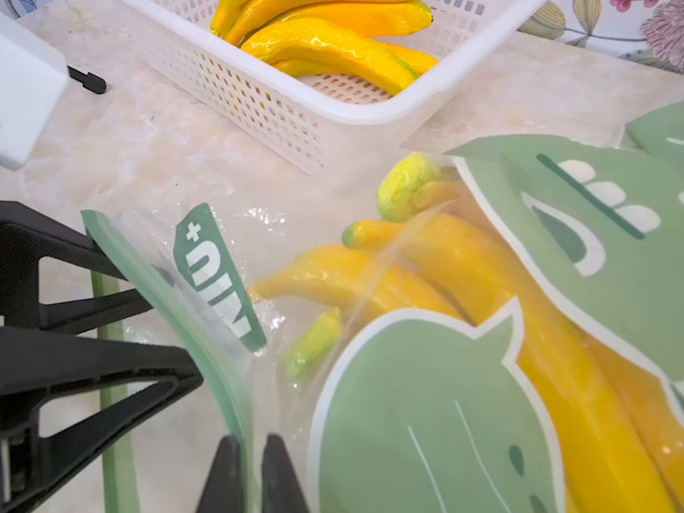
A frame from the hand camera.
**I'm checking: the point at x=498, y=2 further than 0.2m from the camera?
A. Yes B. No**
A. Yes

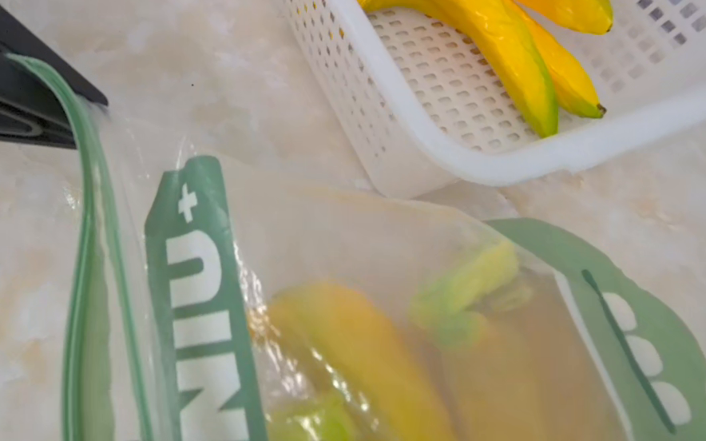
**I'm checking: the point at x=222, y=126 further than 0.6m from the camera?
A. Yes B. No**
B. No

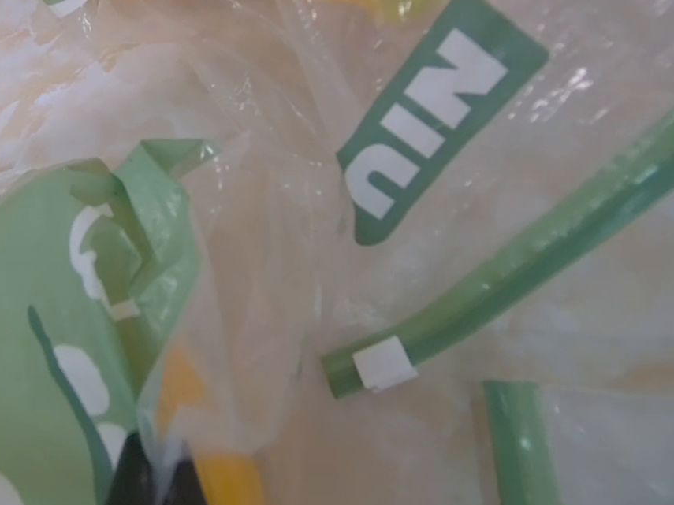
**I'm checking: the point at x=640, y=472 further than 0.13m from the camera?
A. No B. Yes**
B. Yes

